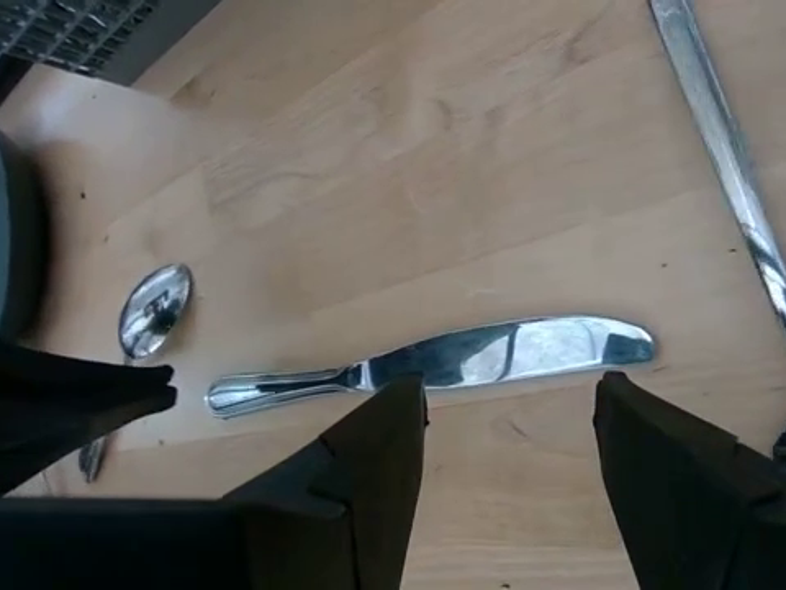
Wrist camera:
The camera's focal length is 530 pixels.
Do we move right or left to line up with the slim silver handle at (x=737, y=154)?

Right.

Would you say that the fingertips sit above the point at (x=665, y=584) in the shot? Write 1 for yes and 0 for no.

1.

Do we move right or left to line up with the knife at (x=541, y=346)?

Right.

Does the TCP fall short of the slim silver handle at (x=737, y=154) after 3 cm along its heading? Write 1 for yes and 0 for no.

1

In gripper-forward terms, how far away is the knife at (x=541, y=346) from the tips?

5.2 cm.

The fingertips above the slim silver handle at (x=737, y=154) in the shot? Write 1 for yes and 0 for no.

0.

